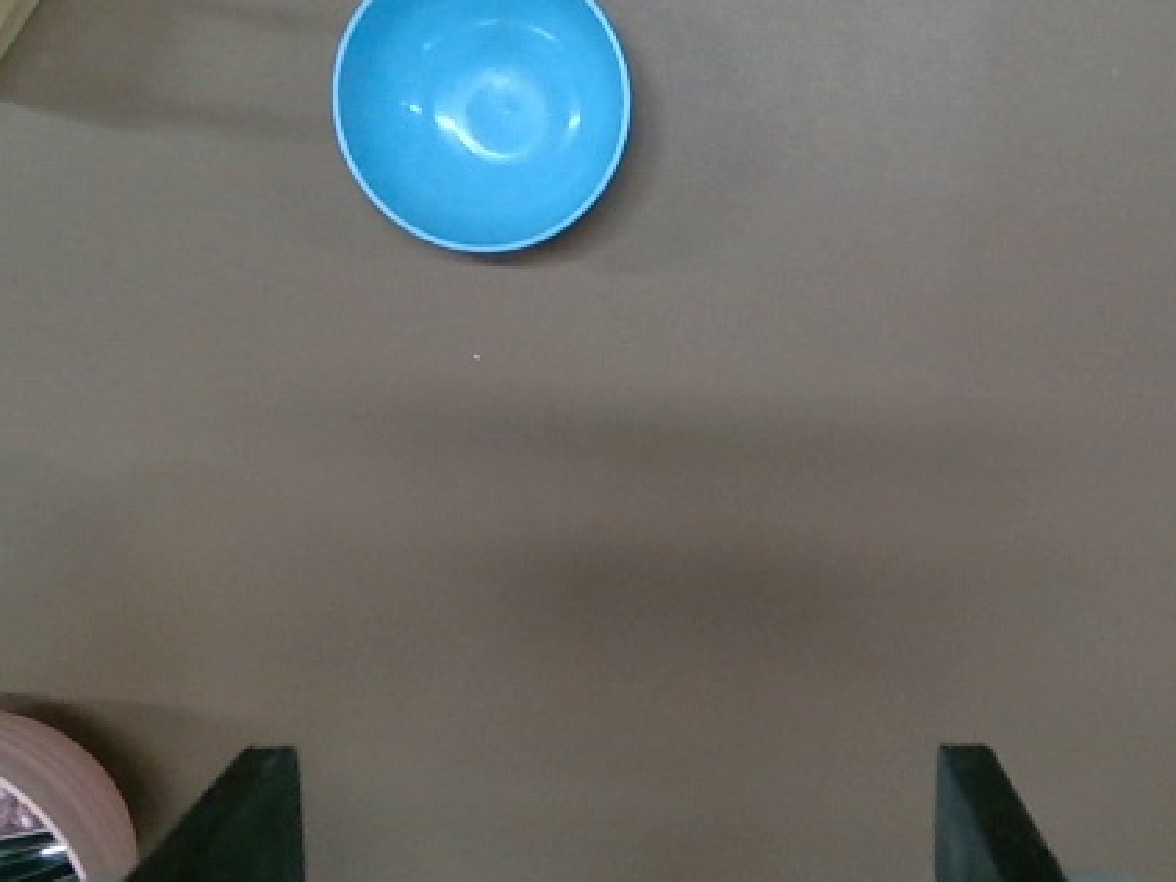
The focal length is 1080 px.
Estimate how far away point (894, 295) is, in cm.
53.8
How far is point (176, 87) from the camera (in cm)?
53.7
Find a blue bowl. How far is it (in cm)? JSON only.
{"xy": [481, 92], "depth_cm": 52.0}
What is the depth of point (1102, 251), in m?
0.53
